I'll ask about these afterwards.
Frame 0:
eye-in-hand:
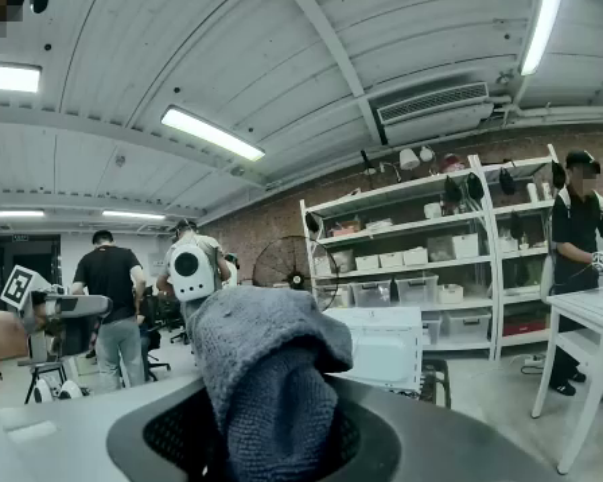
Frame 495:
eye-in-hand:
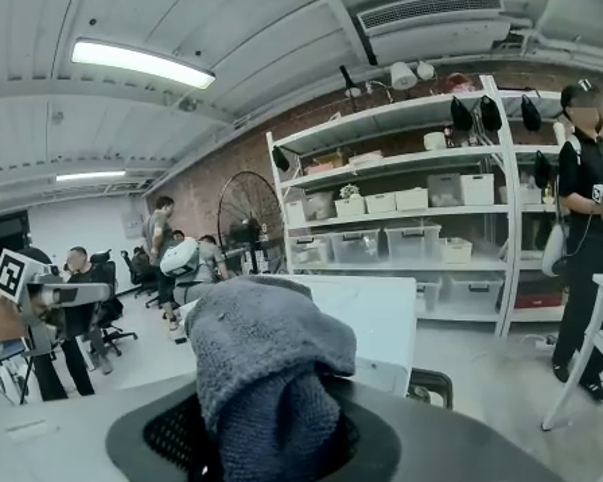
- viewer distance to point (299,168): 255 cm
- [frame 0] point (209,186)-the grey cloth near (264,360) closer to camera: the grey cloth near (264,360)
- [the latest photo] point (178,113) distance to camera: 235 cm
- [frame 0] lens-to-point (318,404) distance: 6 cm
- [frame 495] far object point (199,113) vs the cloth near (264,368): point (199,113)
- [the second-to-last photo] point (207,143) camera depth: 243 cm
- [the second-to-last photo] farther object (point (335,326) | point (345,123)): point (345,123)
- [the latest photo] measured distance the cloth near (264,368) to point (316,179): 198 cm
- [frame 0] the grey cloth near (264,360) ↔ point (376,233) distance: 238 cm
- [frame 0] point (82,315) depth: 17 cm
